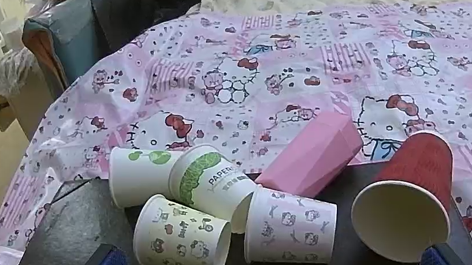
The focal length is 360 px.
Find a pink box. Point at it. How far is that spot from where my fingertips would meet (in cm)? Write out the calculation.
Where the fingertips would meet: pixel (276, 243), depth ≈ 12.9 cm
Pink box: pixel (327, 143), depth ≈ 36.8 cm
Forward = object depth - fingertip depth = 36.8 - 12.9 = 23.9 cm
Right of the fingertips ≈ 5.6 cm
Down from the fingertips ≈ -3.9 cm
Straight-line distance = √(forward² + right² + down²) = √(23.9² + 5.6² + (-3.9)²) = 24.9 cm
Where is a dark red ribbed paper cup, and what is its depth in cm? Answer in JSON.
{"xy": [398, 213], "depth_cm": 28.5}
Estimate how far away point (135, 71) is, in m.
0.64
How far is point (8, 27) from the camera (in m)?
0.82
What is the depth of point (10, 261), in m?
0.33
